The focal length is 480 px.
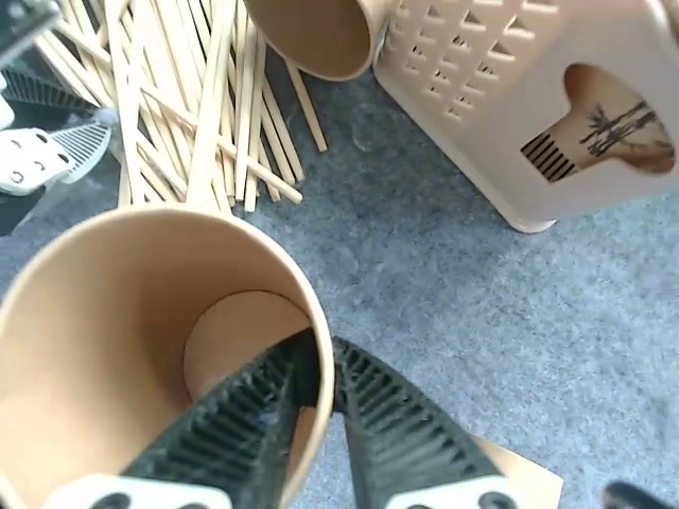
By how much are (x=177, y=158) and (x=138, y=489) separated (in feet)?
0.704

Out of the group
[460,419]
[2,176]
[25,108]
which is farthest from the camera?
[460,419]

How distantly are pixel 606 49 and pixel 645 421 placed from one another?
228 millimetres

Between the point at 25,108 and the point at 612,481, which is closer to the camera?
the point at 25,108

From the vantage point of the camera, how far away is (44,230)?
0.251 meters

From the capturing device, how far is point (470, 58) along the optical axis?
0.200 meters

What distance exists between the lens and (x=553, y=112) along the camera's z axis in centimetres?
18.5

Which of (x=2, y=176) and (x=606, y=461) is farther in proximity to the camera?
(x=606, y=461)

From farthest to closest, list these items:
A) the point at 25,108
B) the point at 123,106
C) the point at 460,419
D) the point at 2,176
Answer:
1. the point at 460,419
2. the point at 123,106
3. the point at 25,108
4. the point at 2,176

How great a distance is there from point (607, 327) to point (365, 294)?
0.143 meters

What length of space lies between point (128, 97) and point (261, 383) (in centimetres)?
19.3

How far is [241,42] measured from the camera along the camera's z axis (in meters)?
0.261

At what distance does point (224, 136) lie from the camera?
256mm

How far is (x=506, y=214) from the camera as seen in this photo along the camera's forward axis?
0.275 meters

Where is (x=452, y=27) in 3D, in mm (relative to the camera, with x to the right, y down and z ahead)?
(41, -92, 193)

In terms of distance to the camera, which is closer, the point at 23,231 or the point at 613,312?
the point at 23,231

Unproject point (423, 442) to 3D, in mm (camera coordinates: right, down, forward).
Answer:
(13, 34, 88)

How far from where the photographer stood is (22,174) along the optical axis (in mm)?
166

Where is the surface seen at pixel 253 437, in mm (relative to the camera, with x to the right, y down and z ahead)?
(-19, 34, 91)

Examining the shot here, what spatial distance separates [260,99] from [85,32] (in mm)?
96

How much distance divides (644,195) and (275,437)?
0.542 feet

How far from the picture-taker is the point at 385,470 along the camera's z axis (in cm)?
8.1

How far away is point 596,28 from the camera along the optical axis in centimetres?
13.9
